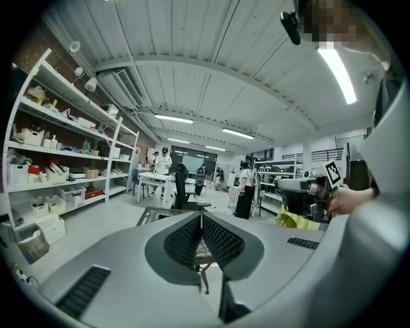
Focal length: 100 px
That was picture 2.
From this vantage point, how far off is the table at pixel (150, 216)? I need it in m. 0.74 m
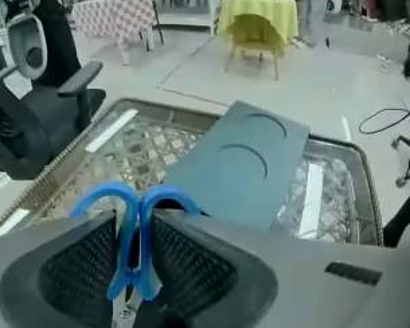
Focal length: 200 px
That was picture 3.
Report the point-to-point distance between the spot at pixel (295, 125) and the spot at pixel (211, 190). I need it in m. 0.20 m
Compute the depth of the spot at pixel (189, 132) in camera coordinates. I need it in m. 0.46 m
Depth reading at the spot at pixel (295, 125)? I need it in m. 0.37 m
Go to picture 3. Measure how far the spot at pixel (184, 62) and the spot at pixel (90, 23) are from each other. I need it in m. 1.24 m
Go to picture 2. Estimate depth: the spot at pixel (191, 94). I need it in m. 2.07 m
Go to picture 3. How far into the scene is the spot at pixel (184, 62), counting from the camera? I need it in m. 2.07 m
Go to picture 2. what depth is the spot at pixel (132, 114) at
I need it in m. 2.59 m
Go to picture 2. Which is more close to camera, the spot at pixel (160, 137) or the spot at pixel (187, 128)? The spot at pixel (187, 128)
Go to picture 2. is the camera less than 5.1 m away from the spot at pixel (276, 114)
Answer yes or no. Yes
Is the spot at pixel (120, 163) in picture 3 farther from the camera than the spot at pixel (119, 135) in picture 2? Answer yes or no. No
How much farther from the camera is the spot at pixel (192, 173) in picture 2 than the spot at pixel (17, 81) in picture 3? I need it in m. 3.44 m
